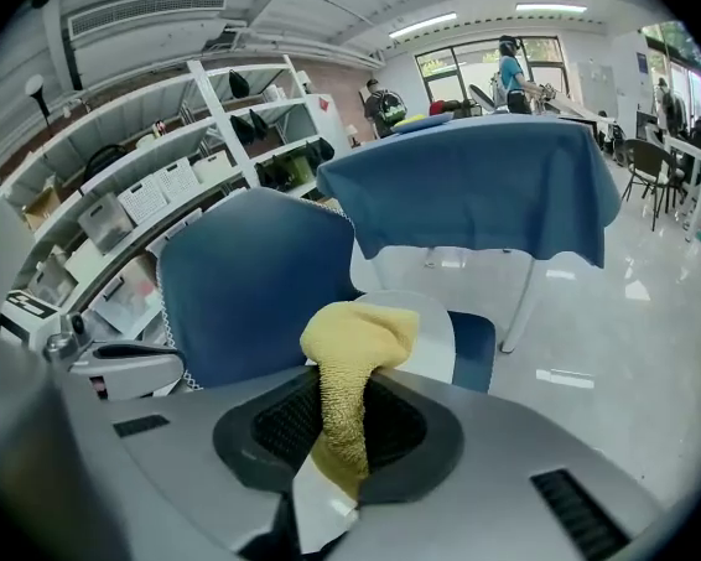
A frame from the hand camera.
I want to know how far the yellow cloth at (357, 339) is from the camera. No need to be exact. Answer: 10 cm.
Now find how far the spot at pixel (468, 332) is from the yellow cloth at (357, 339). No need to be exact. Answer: 36 cm.
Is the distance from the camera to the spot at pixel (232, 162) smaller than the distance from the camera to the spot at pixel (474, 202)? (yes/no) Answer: No.
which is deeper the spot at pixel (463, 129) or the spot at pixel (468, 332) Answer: The spot at pixel (468, 332).
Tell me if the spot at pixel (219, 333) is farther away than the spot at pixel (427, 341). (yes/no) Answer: No.
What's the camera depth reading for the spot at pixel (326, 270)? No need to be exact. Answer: 46 cm.
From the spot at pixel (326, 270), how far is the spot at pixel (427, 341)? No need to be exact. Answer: 28 cm.
